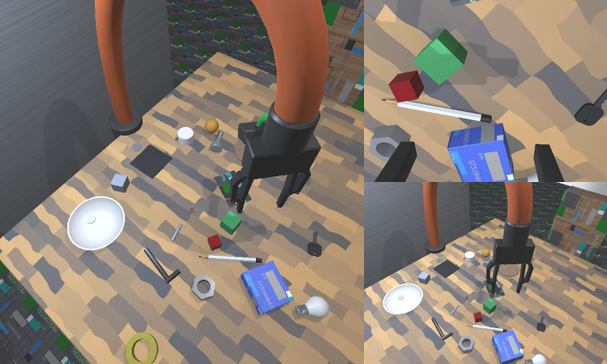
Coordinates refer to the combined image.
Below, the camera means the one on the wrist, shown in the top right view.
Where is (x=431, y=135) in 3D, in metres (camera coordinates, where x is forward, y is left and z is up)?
(0.257, 0.066, -0.054)

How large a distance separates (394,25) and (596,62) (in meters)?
0.20

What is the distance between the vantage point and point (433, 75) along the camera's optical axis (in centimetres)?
17.7

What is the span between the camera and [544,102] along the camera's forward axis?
0.23 meters

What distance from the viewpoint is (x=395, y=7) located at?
0.18 metres

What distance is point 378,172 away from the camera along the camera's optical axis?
29.9 cm

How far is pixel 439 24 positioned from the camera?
18.3cm

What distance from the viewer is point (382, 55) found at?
0.20 meters

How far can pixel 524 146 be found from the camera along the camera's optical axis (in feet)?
0.86

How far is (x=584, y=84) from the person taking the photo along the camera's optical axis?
211 millimetres

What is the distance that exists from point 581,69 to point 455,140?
15.5cm

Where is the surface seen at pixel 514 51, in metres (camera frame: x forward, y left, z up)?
(0.194, -0.028, 0.039)
